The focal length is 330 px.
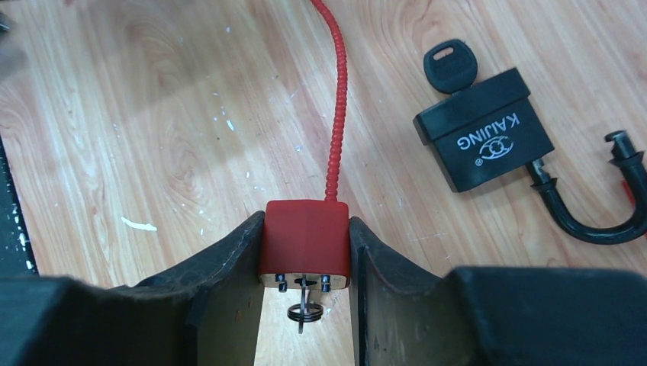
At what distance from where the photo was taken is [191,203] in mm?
239

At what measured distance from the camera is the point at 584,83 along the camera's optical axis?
17.8 cm

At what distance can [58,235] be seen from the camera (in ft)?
0.888

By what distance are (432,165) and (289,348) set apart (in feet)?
0.491

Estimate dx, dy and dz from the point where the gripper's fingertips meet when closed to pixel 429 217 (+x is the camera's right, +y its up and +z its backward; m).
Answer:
(0.072, -0.004, -0.047)

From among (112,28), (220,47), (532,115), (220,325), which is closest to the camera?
(220,325)

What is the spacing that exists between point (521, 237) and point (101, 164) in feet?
0.996

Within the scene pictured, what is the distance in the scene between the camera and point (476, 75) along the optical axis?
0.175 m

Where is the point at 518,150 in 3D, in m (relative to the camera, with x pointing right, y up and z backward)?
(0.099, 0.015, -0.163)

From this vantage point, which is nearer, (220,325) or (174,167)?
(220,325)

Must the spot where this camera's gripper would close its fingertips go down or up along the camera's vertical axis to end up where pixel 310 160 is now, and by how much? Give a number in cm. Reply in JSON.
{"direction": "up", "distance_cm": 3.2}

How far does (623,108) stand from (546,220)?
0.071 m

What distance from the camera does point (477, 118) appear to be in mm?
165

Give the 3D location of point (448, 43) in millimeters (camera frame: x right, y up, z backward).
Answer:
(70, 75, -178)

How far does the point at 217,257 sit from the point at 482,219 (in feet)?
0.512

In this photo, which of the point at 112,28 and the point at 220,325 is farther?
the point at 112,28

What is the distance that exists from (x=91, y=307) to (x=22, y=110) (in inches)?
13.84

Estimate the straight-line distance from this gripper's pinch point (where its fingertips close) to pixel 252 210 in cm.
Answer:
8.7

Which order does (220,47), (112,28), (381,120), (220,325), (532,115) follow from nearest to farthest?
(220,325) < (532,115) < (381,120) < (220,47) < (112,28)

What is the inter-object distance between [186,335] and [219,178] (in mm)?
184

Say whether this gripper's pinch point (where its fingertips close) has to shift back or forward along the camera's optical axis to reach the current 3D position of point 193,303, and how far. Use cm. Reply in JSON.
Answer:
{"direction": "back", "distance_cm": 8.9}

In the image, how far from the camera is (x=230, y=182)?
23.1cm

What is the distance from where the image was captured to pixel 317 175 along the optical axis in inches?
8.46

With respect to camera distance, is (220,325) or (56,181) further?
(56,181)

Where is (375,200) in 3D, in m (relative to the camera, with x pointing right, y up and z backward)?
(0.034, -0.012, -0.205)

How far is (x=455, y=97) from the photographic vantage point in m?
0.167

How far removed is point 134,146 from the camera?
25.4 centimetres
